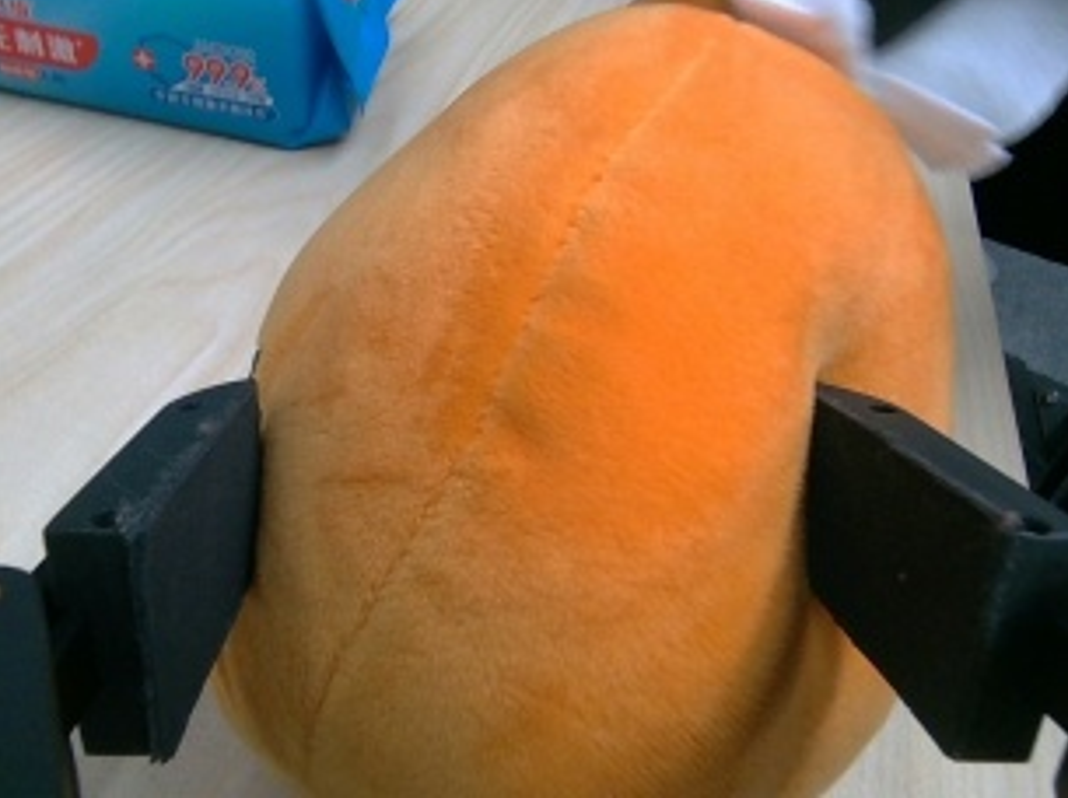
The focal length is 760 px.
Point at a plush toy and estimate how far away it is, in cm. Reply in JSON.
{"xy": [639, 250], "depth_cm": 8.2}
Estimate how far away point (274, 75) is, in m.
0.24
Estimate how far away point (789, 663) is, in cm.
8.6
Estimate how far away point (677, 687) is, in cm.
7.7
